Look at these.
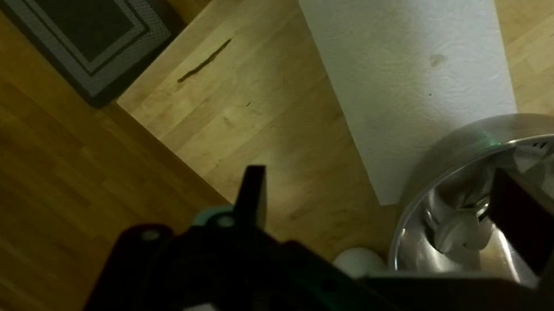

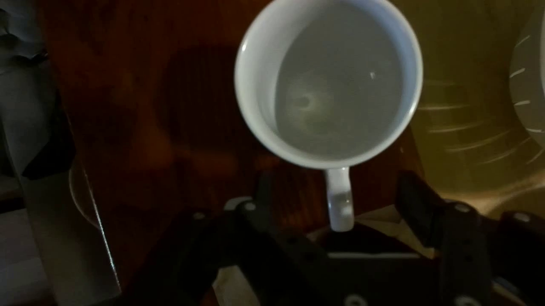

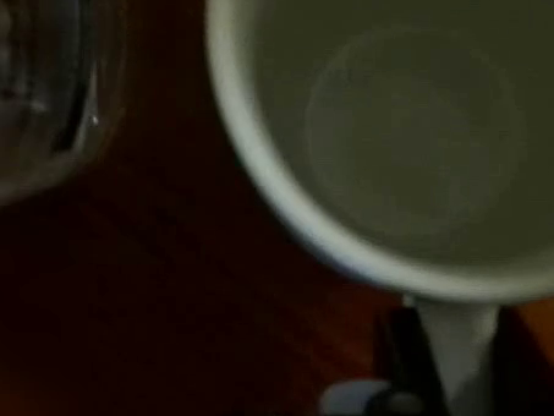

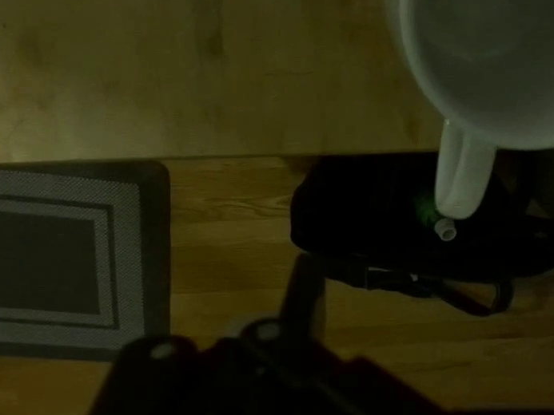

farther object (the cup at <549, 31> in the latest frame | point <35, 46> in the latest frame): point <35, 46> in the latest frame
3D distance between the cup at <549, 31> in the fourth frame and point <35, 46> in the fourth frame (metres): 0.2
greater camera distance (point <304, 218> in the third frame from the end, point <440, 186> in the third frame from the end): point <440, 186> in the third frame from the end
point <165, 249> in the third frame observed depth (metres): 0.3
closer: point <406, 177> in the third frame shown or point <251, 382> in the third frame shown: point <406, 177> in the third frame shown
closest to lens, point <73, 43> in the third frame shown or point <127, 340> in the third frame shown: point <73, 43> in the third frame shown
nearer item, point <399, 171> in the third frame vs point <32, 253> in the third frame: point <399, 171> in the third frame
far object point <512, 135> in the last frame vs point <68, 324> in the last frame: point <68, 324> in the last frame
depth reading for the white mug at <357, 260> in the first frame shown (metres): 0.5
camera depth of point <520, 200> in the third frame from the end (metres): 0.4
